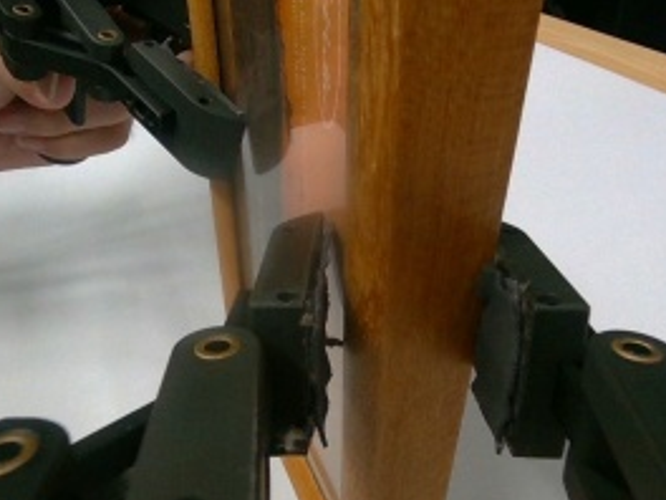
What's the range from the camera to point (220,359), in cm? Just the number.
6.6

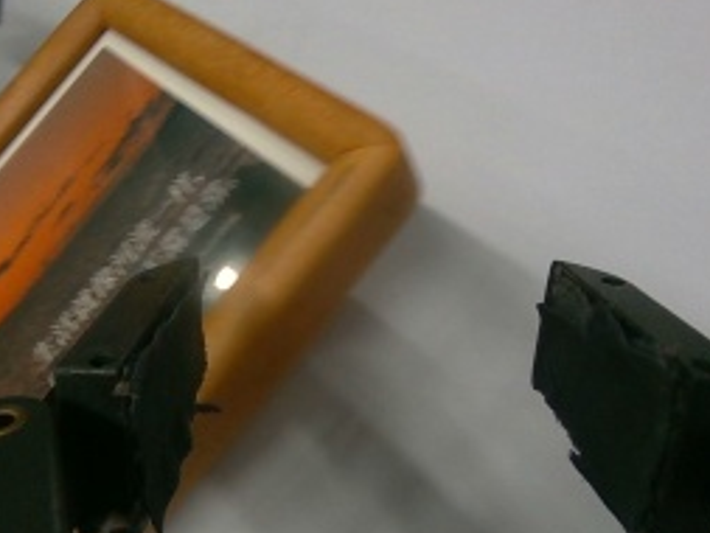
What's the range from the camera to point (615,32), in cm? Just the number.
21.7

